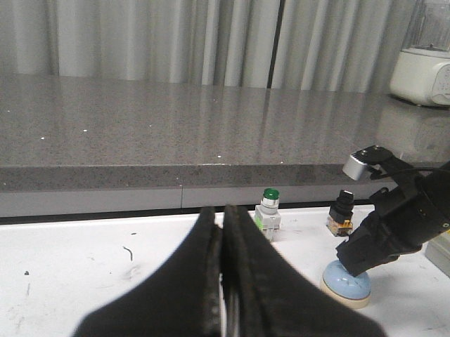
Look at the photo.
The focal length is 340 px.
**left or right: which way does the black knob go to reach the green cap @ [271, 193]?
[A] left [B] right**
[A]

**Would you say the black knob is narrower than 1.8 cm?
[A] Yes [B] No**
[B]

